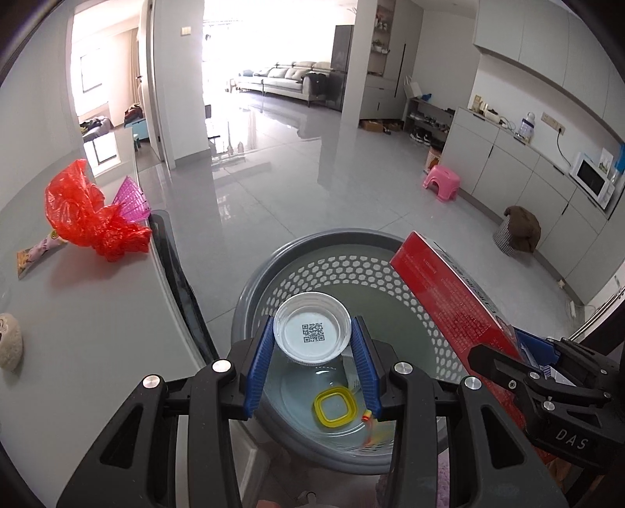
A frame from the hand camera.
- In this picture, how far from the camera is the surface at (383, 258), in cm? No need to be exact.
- It's about 30 centimetres away.
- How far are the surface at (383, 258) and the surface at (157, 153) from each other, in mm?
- I'd say 2746 millimetres.
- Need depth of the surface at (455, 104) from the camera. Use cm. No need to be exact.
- Somewhere near 248 centimetres.
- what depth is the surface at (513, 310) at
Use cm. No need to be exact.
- I'd say 111 centimetres.
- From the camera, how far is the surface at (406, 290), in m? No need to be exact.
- I'd estimate 0.31 metres.
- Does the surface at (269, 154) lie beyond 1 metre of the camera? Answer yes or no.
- yes
